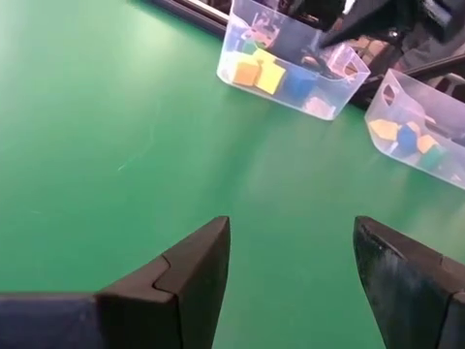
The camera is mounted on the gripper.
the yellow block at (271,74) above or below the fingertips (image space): Above.
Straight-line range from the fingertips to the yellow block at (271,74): 32.6 cm.
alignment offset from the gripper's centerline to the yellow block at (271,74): Left 0.5 cm / up 4.2 cm.
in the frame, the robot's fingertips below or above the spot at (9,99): Below.
